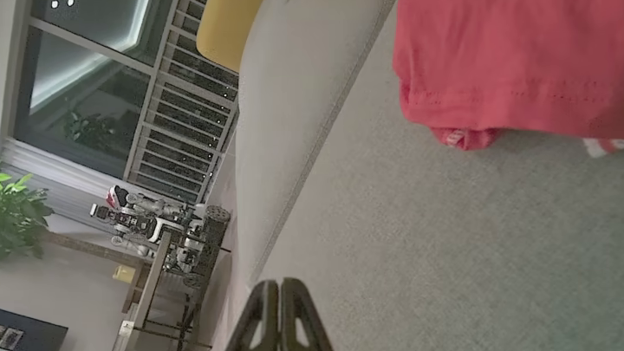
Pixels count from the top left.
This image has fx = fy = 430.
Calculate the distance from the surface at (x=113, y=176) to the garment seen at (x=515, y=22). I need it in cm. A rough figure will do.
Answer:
around 469 centimeters
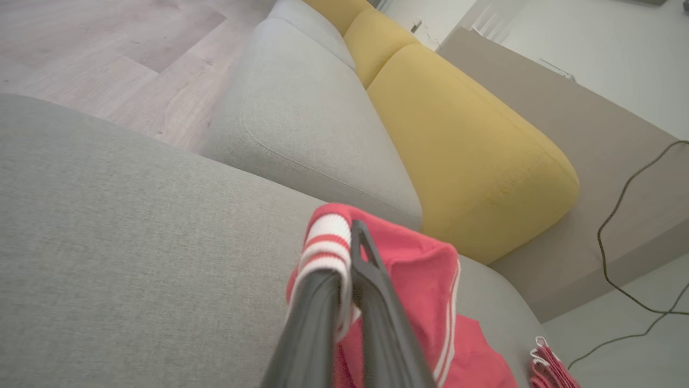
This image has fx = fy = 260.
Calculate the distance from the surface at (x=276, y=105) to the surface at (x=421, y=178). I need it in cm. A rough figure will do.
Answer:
around 51 centimeters
